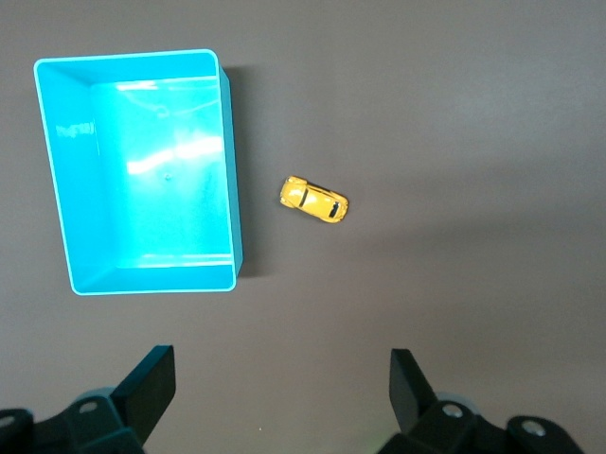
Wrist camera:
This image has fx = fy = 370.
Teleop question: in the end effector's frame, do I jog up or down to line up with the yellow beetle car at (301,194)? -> Up.
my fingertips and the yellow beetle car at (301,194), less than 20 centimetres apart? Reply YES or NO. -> NO.
